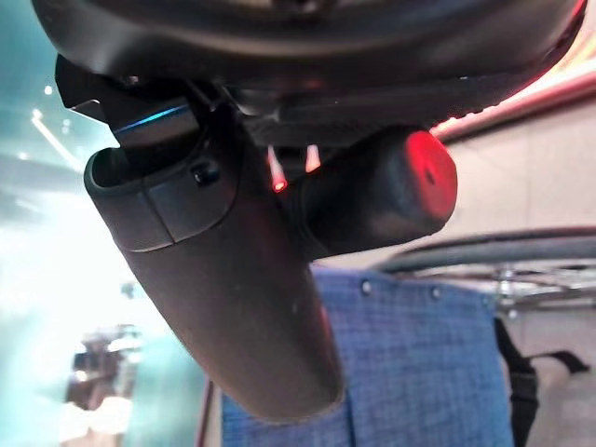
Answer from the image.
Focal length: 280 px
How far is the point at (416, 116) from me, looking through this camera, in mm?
Roughly 62 mm.
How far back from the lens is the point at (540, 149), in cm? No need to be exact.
Roughly 67 cm.
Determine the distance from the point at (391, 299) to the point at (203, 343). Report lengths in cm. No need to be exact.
Roughly 24 cm.
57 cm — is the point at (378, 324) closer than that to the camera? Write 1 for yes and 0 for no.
1
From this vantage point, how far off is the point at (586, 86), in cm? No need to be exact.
Roughly 60 cm.
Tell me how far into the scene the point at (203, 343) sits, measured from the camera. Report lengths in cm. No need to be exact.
Roughly 7 cm.
